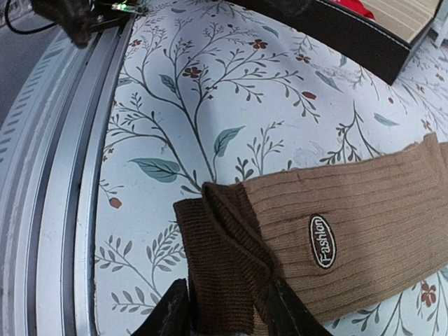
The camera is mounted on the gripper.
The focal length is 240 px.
Suppose a half-photo thumbnail must include the brown knit at (x=381, y=208). Which half, right or left, should it show?
Right
Suppose a robot drags the oval label at (x=320, y=234) a little to the right. Relative to the image, is that away from the centre or toward the centre?
Away from the centre
